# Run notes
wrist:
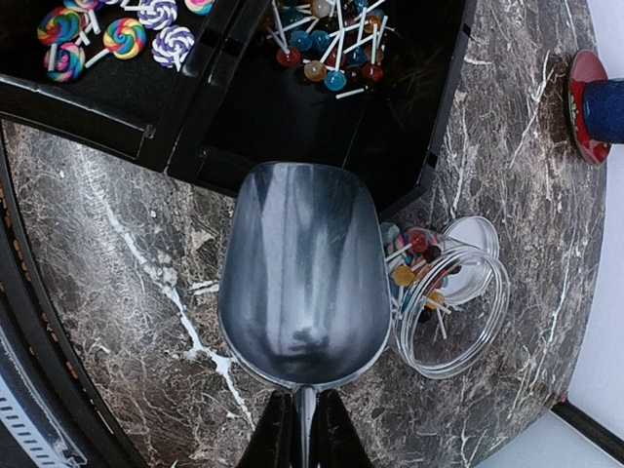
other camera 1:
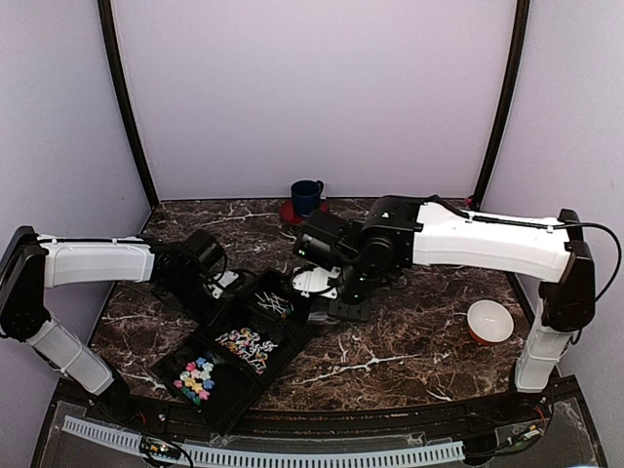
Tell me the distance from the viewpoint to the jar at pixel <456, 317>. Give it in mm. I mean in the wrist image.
313 millimetres
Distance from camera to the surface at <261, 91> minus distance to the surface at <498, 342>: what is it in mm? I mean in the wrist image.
-152 millimetres
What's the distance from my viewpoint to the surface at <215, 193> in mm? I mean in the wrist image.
216 millimetres
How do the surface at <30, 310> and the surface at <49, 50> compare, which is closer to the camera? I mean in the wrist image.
the surface at <49, 50>
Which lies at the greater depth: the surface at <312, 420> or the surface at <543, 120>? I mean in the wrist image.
the surface at <543, 120>
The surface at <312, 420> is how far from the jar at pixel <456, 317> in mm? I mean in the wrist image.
285 millimetres
